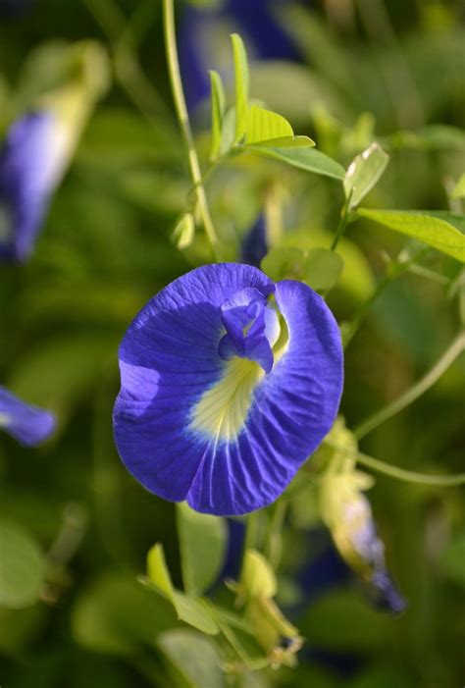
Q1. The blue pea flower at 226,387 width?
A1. 3.9 cm.

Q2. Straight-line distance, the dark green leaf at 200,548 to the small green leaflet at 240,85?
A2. 9.9 cm.

